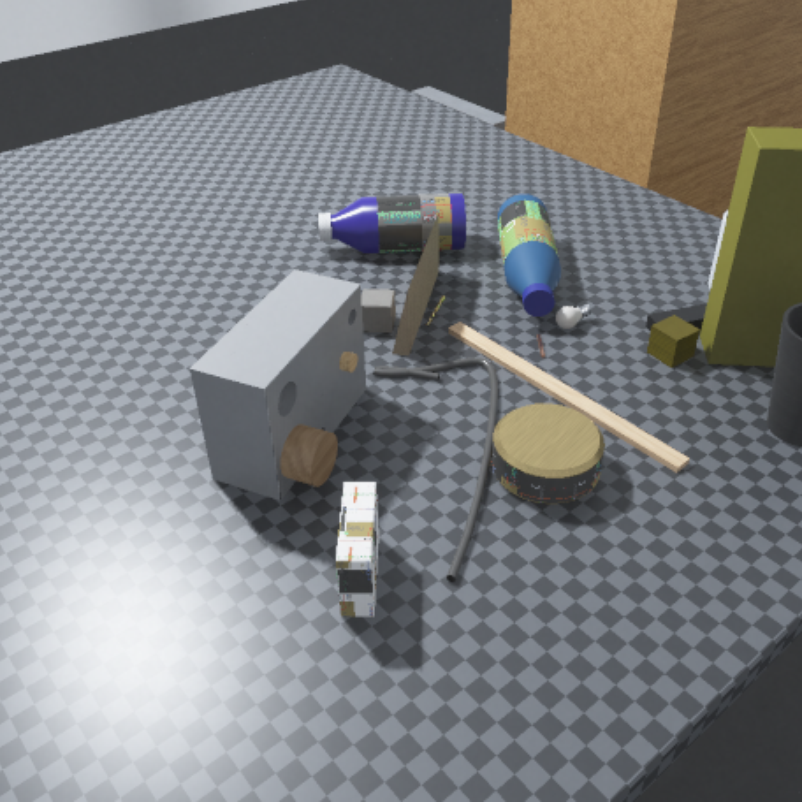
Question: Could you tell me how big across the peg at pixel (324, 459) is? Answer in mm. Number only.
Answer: 42

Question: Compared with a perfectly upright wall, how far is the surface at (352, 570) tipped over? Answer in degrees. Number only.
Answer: 1

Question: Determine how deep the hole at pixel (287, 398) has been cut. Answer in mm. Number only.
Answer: 10

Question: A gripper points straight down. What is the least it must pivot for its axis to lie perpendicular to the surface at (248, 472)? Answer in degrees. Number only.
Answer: 90

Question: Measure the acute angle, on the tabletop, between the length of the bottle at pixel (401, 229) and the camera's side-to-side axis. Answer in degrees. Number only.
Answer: 4

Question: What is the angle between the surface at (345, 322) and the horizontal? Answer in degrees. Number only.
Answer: 87

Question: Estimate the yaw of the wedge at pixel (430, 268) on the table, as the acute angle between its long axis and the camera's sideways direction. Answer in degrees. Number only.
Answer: 78

